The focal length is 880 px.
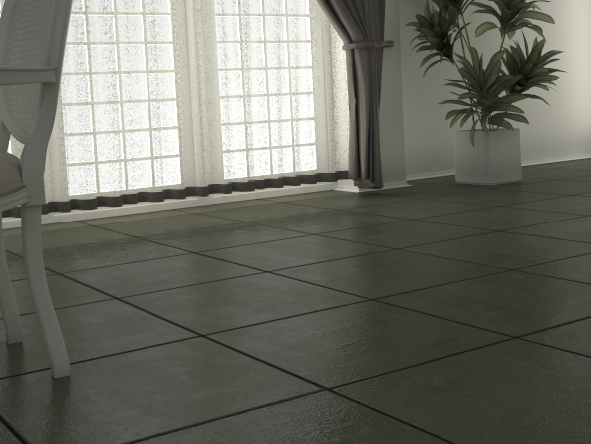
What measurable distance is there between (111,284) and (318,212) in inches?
73.8

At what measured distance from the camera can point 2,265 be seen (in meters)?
2.37

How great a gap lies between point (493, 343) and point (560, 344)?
0.16 m

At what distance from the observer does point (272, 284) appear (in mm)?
3022

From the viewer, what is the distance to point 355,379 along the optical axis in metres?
1.99

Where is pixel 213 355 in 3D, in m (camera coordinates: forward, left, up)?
(2.23, 0.20, -0.33)

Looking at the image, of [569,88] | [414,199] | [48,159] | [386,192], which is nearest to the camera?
[48,159]

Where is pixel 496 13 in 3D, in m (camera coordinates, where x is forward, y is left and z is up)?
(5.88, -1.36, 1.41)

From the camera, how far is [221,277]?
318 cm

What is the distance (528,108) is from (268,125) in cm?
268

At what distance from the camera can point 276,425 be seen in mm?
1739

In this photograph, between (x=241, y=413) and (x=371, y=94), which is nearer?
(x=241, y=413)

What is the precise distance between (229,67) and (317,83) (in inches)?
24.8

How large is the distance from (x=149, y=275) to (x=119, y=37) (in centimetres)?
191

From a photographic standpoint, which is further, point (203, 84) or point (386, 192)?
point (386, 192)

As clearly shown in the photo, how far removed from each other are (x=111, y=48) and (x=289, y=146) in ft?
4.18

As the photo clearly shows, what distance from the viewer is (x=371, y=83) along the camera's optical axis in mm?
5309

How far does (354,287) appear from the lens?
2914mm

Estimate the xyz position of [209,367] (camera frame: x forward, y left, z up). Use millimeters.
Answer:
(2130, 205, -347)

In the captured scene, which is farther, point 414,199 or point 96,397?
point 414,199

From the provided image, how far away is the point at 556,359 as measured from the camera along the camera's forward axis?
2056 mm

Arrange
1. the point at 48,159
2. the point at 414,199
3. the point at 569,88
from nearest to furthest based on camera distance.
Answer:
the point at 48,159 → the point at 414,199 → the point at 569,88

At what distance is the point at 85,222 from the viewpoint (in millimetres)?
4871
